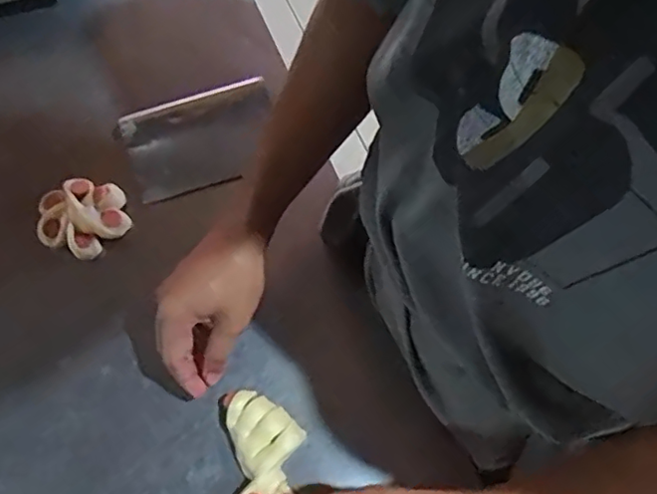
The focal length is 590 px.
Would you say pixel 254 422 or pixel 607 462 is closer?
pixel 607 462

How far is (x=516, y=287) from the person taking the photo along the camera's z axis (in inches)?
12.80

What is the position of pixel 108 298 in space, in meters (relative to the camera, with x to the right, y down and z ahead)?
(-0.208, 0.048, 0.561)

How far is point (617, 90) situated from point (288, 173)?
28.2 centimetres

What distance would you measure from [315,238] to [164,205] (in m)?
0.15

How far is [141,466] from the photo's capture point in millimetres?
501

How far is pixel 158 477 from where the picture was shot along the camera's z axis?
1.628 ft

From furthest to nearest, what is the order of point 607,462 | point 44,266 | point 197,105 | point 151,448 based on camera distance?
point 44,266, point 197,105, point 151,448, point 607,462

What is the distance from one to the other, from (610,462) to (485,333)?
4.19 inches

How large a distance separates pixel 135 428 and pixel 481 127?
1.286 feet

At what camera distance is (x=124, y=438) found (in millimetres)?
512

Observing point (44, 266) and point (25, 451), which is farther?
point (44, 266)

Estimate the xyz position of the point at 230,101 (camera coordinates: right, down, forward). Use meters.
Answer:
(-0.100, -0.148, 0.604)

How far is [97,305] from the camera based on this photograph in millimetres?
558

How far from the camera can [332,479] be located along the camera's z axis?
0.49 meters

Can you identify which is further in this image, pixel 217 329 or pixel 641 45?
pixel 217 329

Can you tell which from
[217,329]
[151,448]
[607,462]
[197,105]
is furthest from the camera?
[197,105]

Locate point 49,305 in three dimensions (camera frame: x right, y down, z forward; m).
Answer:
(-0.258, 0.054, 0.549)

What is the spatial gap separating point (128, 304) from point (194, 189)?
12.7 cm

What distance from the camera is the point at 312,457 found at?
50.3cm

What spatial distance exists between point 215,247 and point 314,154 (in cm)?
10.5

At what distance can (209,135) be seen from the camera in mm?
593

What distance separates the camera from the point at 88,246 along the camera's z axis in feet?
1.84
